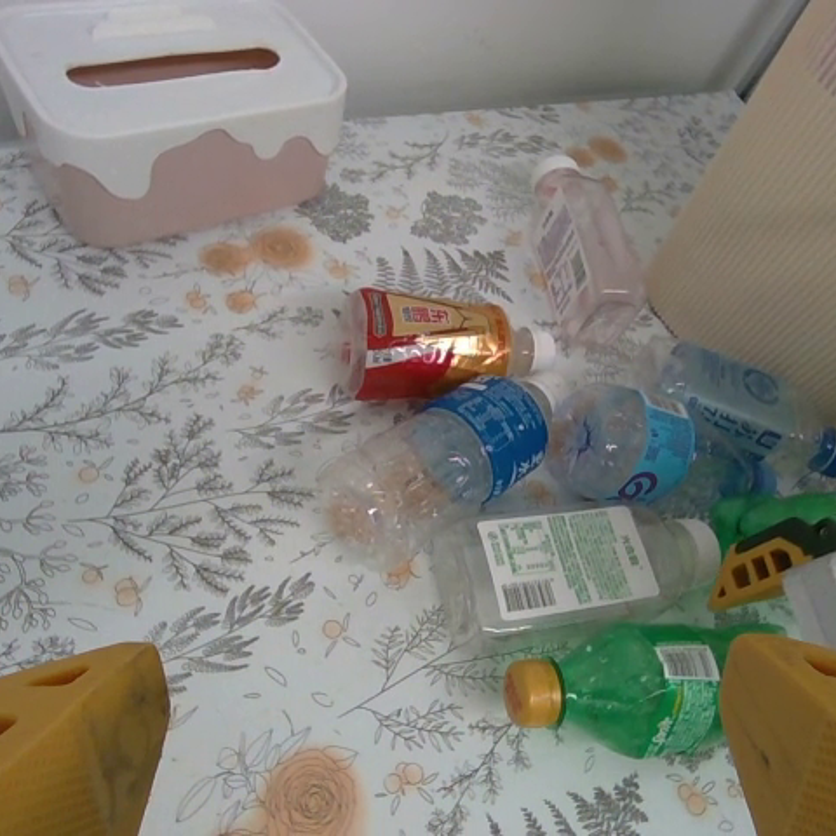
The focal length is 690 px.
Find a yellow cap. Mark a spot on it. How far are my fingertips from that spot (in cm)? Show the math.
Where the fingertips would meet: pixel (443, 673), depth ≈ 9.3 cm
Yellow cap: pixel (532, 687), depth ≈ 31.1 cm
Ahead = object depth - fingertip depth = 31.1 - 9.3 = 21.8 cm
Right of the fingertips ≈ 4.5 cm
Down from the fingertips ≈ 8.7 cm
Total distance = sqrt(ahead^2 + right^2 + down^2) = sqrt(21.8^2 + 4.5^2 + 8.7^2) = 23.9 cm
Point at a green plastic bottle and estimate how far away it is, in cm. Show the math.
Position in the image: (636, 687)
Edges: (642, 756), (644, 626)
Span in the image = sqrt((644 - 642)^2 + (756 - 626)^2) = 130 px
Physical span ≈ 5.9 cm
Distance = focal length * physical span / span in the image = 690 * 5.9 / 130 = 31.3 cm
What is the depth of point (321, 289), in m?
0.464
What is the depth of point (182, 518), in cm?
35.5
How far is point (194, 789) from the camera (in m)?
0.293
